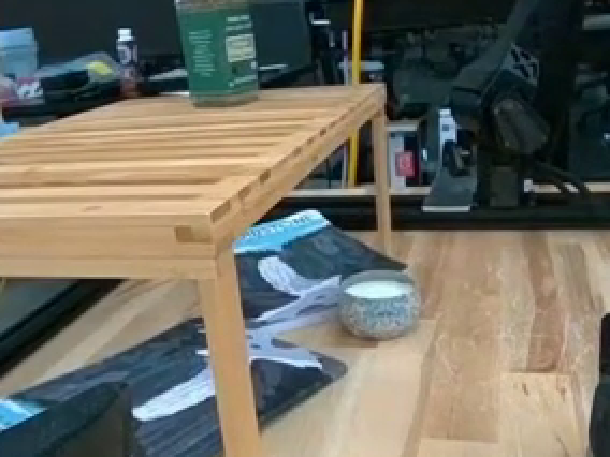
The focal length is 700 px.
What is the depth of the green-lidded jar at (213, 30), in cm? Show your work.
Actual size: about 5.5 cm
Edge pixels: (180, 35), (252, 25)
Size in pixels = sqrt((252 - 180)^2 + (35 - 25)^2) = 73 px
Distance = focal length * actual size / size in pixels = 700 * 5.5 / 73 = 52.7 cm
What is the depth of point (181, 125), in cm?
47.8
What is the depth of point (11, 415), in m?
0.42
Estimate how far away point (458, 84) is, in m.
0.68
